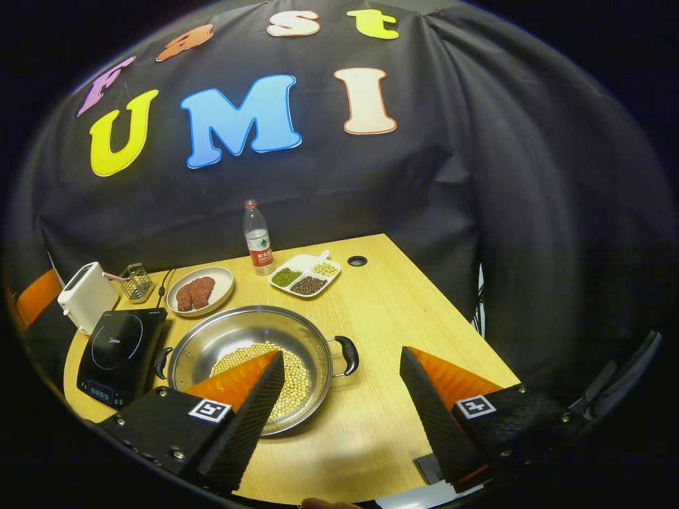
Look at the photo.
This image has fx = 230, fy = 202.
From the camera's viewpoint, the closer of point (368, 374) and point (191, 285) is point (368, 374).
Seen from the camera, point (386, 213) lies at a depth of 28.2 inches.
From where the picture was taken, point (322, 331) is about 15.9 inches away.
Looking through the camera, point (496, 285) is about 24.0 inches away.
